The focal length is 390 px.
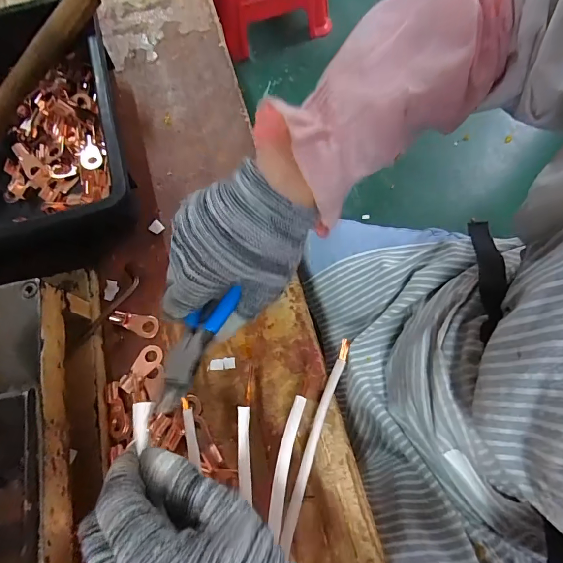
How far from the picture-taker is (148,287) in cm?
34.9

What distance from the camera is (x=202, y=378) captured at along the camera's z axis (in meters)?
0.325

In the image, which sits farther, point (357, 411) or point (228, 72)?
point (357, 411)

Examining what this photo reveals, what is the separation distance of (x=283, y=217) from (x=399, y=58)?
0.122 m

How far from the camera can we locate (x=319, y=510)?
291mm

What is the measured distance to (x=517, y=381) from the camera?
0.248 meters

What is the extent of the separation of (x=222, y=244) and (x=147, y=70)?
31.1cm

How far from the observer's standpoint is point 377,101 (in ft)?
0.766

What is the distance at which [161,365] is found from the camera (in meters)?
0.327

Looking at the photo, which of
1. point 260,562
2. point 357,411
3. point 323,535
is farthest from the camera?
point 357,411

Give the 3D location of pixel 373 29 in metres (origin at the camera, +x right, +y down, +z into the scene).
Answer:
(0.058, -0.157, 0.244)

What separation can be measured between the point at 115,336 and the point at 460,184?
102.8 cm

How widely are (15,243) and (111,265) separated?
0.240 feet

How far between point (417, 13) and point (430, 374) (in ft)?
0.948

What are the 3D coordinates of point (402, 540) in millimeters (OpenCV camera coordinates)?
(114, 243, 367)

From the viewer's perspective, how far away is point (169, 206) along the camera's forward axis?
1.225 ft

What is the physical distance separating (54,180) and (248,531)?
35.5 centimetres

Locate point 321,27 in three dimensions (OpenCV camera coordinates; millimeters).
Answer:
(129, -829, 1277)

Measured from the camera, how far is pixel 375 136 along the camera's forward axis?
0.789ft

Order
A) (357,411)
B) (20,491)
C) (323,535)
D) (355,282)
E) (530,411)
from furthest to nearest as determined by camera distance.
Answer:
1. (355,282)
2. (357,411)
3. (323,535)
4. (530,411)
5. (20,491)

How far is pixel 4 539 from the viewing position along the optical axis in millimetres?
196

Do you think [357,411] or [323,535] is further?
[357,411]

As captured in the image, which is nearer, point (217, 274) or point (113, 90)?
point (217, 274)
